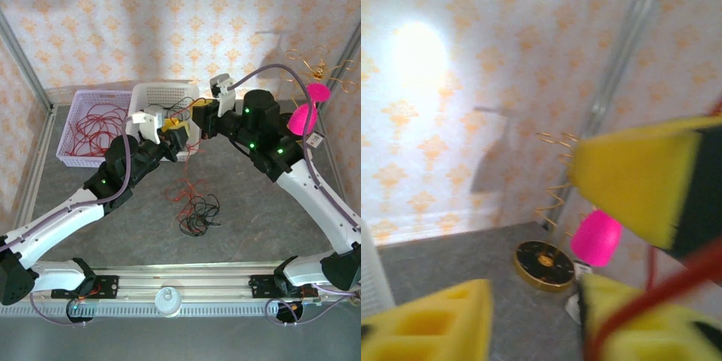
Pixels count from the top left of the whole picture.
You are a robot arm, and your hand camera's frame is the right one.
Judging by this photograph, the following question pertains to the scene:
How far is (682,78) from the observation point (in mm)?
658

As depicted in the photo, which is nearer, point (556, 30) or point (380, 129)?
point (380, 129)

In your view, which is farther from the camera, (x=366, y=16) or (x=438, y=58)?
(x=438, y=58)

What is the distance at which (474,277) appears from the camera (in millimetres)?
609

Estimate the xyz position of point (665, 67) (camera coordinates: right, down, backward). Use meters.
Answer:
(0.283, -0.258, -0.684)

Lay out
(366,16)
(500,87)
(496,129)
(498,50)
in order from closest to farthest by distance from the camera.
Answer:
(366,16), (498,50), (500,87), (496,129)

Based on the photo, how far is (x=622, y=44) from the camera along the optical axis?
72.8cm

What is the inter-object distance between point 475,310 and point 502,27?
0.561m

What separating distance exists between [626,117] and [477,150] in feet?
1.258

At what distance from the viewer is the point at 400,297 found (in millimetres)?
505

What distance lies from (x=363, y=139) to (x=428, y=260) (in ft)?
0.897

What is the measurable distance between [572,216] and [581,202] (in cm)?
5.7

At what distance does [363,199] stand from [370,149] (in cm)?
10.0

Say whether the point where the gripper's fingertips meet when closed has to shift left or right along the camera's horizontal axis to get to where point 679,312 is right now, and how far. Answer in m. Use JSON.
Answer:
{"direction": "right", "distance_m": 0.033}

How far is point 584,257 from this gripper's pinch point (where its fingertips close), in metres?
0.475

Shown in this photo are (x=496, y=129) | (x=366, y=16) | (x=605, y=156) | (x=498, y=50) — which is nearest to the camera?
(x=605, y=156)

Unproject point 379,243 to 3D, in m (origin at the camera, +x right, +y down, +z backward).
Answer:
(-0.333, 0.129, -0.592)

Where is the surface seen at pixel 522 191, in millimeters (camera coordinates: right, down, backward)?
(-52, 30, -802)

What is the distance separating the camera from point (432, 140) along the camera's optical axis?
56.0 centimetres

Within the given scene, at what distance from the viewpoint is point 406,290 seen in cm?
52.0

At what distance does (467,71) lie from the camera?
0.534 m

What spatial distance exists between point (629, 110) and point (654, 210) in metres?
0.715

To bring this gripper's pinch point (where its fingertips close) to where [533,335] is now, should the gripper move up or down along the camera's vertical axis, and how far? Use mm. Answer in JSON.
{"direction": "down", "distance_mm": 247}

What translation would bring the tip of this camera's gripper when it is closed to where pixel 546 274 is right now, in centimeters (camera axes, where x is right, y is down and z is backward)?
(1.3, 17.8, -57.2)

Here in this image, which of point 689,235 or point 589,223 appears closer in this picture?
point 689,235

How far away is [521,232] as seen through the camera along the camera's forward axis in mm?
817

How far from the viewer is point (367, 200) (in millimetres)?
534
